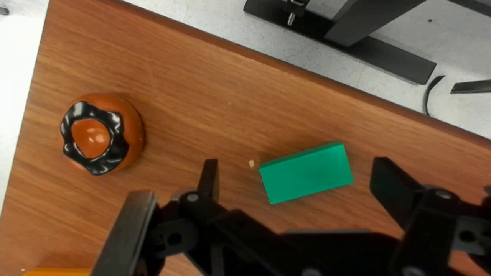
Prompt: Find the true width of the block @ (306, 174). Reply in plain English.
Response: roughly 0.030 m

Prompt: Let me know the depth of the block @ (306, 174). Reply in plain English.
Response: Approximately 0.194 m.

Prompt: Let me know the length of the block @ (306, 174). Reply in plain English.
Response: About 0.060 m, I think.

